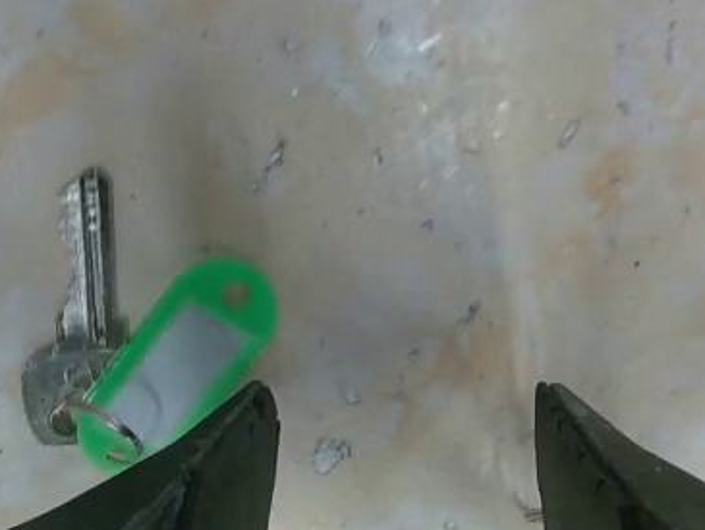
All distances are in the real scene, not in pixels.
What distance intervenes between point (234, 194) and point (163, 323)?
28 mm

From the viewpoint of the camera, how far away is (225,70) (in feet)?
0.440

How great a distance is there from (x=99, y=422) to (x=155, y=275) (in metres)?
0.030

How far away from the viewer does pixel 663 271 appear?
171 mm

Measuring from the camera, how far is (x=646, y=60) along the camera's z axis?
0.154 metres

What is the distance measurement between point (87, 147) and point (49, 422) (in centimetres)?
5.3

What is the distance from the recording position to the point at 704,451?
0.193 metres

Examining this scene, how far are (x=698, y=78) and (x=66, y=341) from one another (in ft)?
0.453

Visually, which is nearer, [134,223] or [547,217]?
[134,223]

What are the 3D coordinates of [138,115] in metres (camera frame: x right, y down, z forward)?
(-0.037, -0.025, 0.133)

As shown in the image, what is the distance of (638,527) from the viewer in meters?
0.081

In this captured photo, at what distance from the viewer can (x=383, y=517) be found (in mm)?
173

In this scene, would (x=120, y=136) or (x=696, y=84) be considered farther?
(x=696, y=84)

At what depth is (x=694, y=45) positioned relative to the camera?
0.155m

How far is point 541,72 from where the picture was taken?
0.488 feet

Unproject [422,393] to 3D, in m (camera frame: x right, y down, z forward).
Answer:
(0.015, 0.028, 0.165)

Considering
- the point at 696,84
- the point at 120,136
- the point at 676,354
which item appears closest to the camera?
the point at 120,136

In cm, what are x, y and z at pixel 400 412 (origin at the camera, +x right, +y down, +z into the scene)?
(1.1, 3.3, 16.5)

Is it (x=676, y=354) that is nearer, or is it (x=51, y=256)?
(x=51, y=256)

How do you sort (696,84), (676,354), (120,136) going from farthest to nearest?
(676,354) > (696,84) > (120,136)

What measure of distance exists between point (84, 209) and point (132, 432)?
4.2cm

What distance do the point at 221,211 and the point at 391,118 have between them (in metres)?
0.036

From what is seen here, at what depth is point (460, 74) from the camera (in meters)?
0.145
